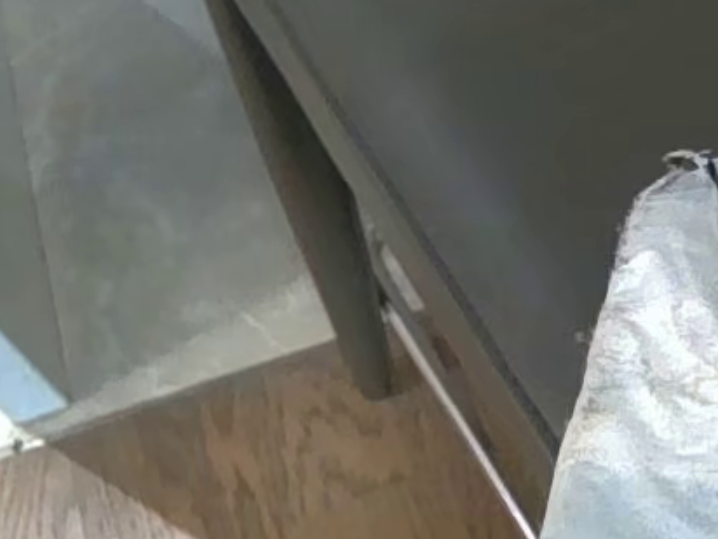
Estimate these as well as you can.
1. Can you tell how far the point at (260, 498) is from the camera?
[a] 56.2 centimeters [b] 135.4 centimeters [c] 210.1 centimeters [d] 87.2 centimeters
[d]
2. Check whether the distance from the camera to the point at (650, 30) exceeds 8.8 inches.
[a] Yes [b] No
[a]
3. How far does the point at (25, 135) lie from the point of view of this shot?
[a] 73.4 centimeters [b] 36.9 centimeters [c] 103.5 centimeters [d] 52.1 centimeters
[c]
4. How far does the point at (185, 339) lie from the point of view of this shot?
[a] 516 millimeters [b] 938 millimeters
[b]
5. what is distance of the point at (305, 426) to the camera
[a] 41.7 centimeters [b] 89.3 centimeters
[b]
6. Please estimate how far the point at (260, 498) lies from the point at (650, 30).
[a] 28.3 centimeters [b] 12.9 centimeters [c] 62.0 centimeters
[c]
